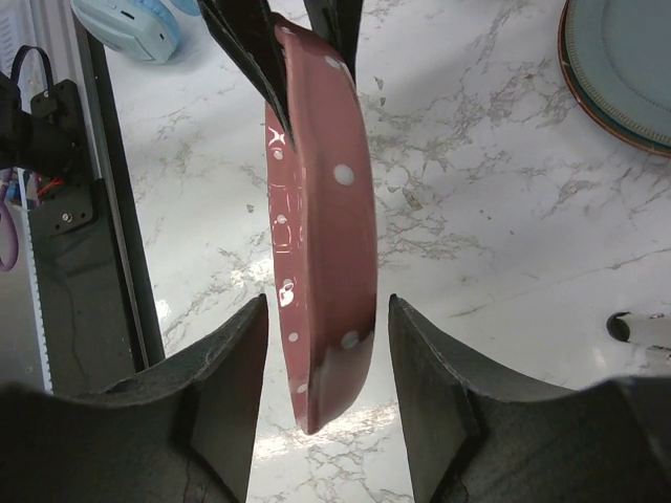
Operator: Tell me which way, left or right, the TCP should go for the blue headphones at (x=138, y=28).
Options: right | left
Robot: left
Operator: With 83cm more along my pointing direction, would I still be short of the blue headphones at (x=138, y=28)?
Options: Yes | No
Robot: No
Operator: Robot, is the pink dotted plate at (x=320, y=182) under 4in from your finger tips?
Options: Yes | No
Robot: Yes
